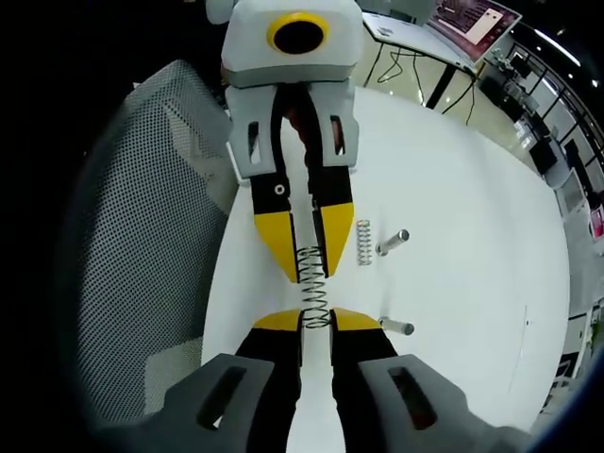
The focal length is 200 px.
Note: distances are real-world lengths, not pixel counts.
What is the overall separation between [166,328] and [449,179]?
0.470 m

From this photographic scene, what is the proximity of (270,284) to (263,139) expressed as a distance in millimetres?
153

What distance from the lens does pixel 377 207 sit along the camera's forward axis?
0.814ft

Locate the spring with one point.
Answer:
(313, 284)

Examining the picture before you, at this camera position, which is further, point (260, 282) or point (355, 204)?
point (355, 204)

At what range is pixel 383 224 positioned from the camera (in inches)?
9.43

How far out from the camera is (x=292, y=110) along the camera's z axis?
0.137 m

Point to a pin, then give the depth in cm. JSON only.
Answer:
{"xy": [392, 241], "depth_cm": 19.0}

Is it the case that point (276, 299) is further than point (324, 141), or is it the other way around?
point (276, 299)

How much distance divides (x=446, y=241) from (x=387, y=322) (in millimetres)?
149

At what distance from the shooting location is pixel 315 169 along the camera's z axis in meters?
0.117

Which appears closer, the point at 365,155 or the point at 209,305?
the point at 209,305

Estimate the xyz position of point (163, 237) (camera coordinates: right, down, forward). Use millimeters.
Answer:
(-152, 13, 170)

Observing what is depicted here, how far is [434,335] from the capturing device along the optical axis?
0.187 meters

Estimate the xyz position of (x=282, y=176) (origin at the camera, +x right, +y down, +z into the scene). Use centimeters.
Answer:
(-1.5, -2.7, 11.2)

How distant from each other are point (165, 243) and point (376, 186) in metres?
0.269

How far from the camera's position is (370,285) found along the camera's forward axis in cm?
21.0

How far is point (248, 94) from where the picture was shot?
97 millimetres

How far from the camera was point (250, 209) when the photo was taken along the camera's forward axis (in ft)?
0.784
